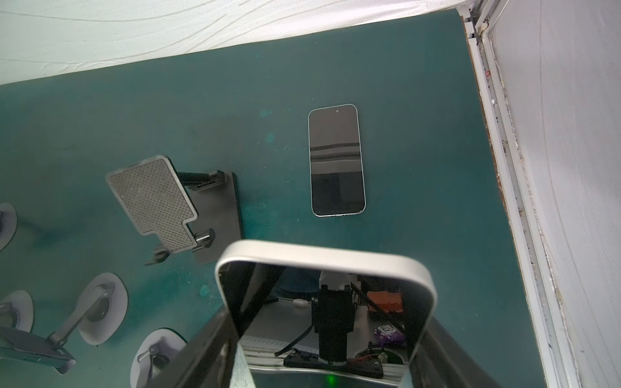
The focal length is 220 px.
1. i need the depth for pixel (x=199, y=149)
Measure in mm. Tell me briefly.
349 millimetres from the camera.
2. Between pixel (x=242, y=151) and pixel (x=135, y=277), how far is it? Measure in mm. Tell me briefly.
About 228 millimetres apart.
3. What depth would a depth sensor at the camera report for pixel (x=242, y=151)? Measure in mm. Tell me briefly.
Pixel (x=242, y=151) sits about 334 millimetres away.
